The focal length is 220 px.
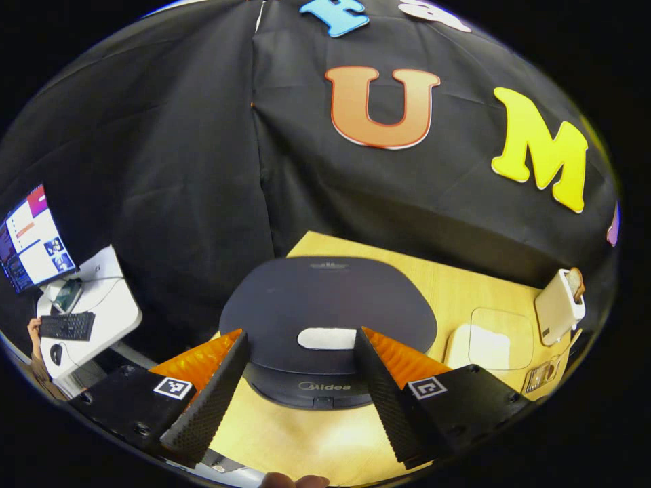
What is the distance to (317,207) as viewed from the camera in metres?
0.72

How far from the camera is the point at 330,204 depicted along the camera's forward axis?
672mm

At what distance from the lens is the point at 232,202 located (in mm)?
730

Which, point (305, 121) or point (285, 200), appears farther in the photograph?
point (285, 200)

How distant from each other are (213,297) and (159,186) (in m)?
0.62

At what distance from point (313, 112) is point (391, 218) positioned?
430mm

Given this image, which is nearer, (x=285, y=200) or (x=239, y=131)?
(x=239, y=131)

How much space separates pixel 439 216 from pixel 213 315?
108.7 centimetres

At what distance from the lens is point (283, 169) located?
715 millimetres

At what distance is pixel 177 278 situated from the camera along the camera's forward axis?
74.2 centimetres

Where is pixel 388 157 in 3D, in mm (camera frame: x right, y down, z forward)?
(169, -257, 509)

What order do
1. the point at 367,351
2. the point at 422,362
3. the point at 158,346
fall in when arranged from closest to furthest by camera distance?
the point at 422,362
the point at 367,351
the point at 158,346

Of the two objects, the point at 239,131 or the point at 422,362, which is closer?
the point at 422,362

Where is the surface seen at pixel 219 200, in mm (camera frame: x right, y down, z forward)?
(-381, -180, 697)

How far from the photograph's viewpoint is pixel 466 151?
1.277 ft

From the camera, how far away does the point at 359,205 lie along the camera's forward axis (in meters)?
0.62

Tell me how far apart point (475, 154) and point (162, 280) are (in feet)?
3.86

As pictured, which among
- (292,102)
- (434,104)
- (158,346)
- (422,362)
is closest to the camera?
(422,362)

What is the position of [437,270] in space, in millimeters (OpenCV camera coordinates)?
(329, 86, 563)

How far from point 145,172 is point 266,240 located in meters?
0.58

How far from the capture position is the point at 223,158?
0.63m

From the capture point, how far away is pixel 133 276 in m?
0.62

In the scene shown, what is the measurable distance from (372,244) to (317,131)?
43.7 centimetres
